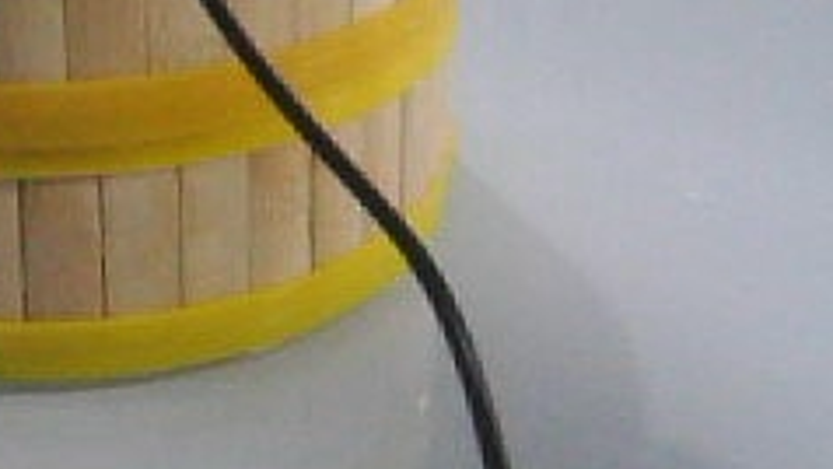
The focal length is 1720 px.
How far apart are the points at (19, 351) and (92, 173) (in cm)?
4.7
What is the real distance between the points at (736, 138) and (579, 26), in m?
0.10
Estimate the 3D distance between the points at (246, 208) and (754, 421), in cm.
12.6
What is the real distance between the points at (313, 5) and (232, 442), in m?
0.10
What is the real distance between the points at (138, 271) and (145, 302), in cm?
0.8
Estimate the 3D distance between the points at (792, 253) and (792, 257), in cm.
0.3
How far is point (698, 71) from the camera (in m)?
0.56
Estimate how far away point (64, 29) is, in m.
0.37
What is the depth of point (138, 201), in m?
0.39
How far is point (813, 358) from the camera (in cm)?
41.5
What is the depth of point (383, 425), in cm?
39.0
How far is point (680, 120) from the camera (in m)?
0.53
